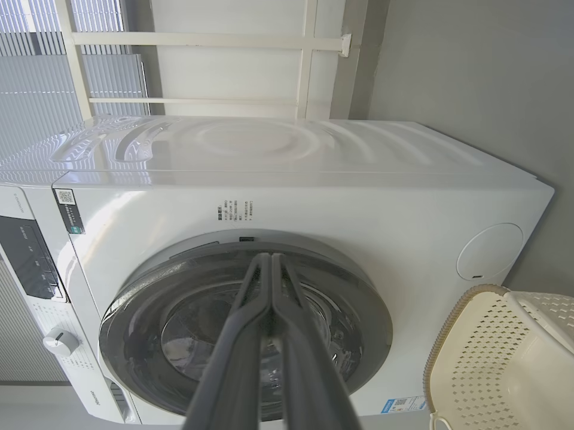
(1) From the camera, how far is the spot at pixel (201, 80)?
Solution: approx. 102.3 centimetres
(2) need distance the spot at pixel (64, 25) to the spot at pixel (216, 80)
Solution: approx. 48.8 centimetres
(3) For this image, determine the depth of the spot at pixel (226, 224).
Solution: approx. 37.8 centimetres
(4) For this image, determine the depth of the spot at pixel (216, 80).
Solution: approx. 102.7 centimetres
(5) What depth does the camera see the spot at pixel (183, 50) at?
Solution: approx. 96.9 centimetres
